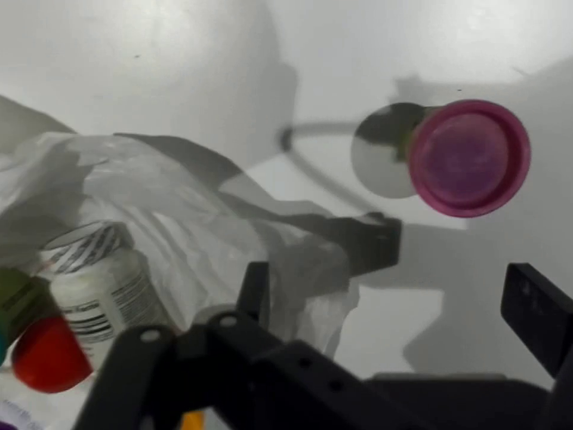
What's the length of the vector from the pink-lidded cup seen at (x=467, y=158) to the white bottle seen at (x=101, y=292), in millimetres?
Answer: 189 millimetres
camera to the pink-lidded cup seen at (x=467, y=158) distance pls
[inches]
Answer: 7.3 inches
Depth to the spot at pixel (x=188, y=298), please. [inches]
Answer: 10.5 inches
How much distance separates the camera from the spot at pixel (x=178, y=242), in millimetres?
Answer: 256 millimetres
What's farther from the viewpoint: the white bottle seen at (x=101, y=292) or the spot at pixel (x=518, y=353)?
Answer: The spot at pixel (x=518, y=353)
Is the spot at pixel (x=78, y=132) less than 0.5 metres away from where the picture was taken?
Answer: Yes
